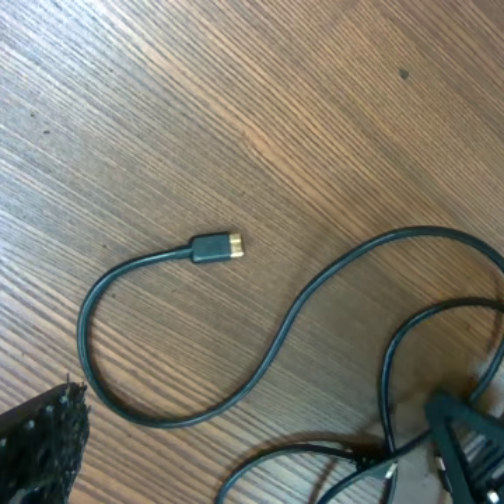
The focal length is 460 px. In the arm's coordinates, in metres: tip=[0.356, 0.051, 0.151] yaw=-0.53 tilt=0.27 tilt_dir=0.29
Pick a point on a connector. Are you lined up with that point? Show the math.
Connector: at (213, 247)
Where the gripper would land: (252, 238)
Offset right in the image ≈ -0.021 m
Offset up in the image ≈ -0.003 m
Image right, in the arm's axes = (cos(yaw), sin(yaw)) = (cos(-0.53), sin(-0.53)) = (0.863, -0.506)
Image up, in the arm's axes = (-sin(yaw), cos(yaw)) = (0.506, 0.863)
Move = offset right × image right + offset up × image up = -0.021 × (0.863, -0.506) + (-0.003) × (0.506, 0.863) = (-0.020, 0.008) m
Target = tip + move = (0.356, 0.051) + (-0.020, 0.008) = (0.336, 0.059) m
Length of the move = √((-0.020)² + 0.008²) = 0.022 m
Lined up (within 0.02 m)? 0.022 ≥ 0.02, so no
